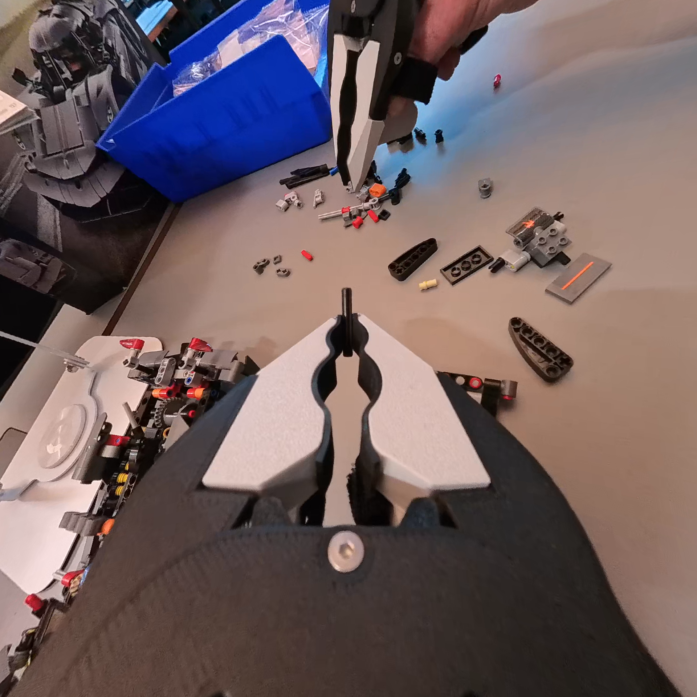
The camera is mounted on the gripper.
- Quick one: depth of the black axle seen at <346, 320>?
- approximately 5.1 inches
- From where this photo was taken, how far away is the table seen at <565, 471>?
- approximately 5.5 inches
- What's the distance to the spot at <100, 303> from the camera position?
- approximately 15.6 inches
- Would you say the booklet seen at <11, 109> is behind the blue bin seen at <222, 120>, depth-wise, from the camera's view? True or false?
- false
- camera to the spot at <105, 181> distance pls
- approximately 14.9 inches
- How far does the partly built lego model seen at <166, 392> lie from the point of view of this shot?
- approximately 9.2 inches
